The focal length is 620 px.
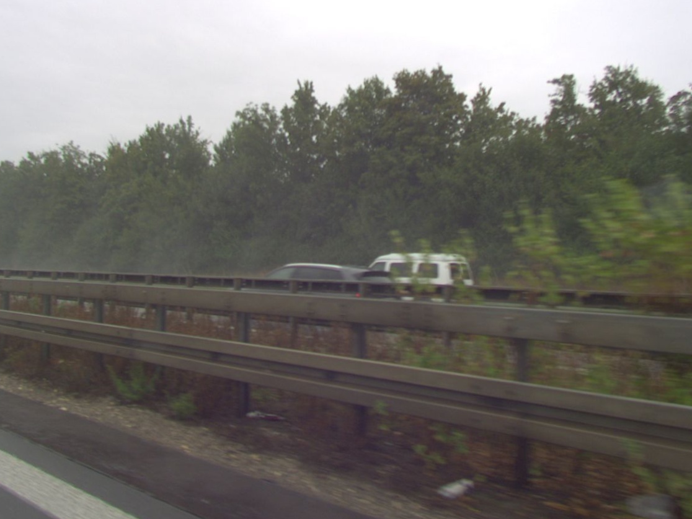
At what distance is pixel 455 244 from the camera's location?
106 ft

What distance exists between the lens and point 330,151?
44746 mm

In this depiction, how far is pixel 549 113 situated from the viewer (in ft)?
111

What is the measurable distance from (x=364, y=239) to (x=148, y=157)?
94.0ft

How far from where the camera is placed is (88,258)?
53489 millimetres

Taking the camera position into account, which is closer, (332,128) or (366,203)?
(366,203)

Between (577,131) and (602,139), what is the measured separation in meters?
1.37

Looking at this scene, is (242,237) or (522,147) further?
(242,237)

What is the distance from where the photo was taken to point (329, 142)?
39.5 m

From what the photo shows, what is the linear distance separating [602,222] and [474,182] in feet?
21.2

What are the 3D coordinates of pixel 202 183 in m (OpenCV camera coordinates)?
(-11.89, -6.12, 50.51)

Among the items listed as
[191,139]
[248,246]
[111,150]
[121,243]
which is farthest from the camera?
[111,150]

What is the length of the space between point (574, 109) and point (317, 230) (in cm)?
1603

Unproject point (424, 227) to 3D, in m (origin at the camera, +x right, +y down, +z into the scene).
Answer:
(4.39, -1.74, 34.94)

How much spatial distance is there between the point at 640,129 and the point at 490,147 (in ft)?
22.9

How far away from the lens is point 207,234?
45.1 meters

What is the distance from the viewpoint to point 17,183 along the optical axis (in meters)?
67.0

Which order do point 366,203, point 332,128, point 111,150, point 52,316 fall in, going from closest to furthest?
point 52,316 → point 366,203 → point 332,128 → point 111,150

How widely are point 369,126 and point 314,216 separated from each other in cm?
659

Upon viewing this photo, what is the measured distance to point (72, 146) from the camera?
215ft

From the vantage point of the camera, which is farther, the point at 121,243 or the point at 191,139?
the point at 191,139

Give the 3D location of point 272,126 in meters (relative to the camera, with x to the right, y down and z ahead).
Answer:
(-4.96, -8.71, 41.27)

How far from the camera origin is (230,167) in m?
48.2
